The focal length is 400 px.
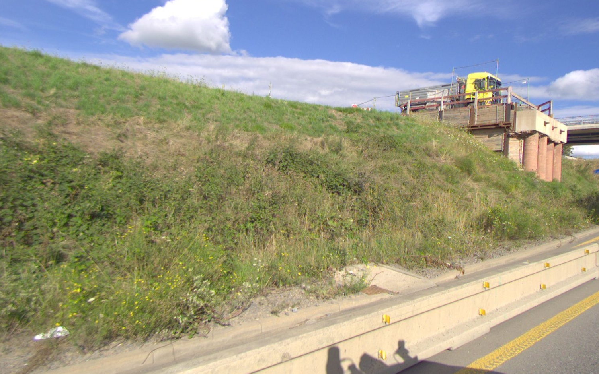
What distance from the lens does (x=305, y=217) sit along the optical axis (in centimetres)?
879

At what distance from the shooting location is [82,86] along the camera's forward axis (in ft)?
45.6

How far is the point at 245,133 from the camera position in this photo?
1533 centimetres

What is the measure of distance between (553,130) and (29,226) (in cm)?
2824

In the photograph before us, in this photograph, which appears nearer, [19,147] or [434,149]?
[19,147]

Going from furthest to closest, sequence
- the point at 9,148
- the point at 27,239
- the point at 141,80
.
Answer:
the point at 141,80, the point at 9,148, the point at 27,239

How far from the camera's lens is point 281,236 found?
6977 millimetres

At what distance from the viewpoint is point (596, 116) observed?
143 feet

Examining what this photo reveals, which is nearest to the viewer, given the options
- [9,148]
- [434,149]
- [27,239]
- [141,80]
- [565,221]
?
[27,239]

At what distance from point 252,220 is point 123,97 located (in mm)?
10261

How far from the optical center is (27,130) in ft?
34.8

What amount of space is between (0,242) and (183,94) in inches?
451

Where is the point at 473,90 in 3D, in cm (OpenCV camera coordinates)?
(1327, -710, 2908)

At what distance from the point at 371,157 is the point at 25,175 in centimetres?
1257

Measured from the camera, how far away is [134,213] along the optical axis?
650cm

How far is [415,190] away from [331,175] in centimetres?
276

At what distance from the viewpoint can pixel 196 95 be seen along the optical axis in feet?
56.8

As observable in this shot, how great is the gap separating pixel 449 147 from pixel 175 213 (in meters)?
16.8

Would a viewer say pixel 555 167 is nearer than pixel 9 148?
No

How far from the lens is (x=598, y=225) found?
11452 mm

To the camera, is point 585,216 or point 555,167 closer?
point 585,216

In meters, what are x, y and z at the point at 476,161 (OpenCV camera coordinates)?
(8.41, -1.18, 18.24)

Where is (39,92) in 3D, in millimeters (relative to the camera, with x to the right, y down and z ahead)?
(-7949, -2808, 12547)
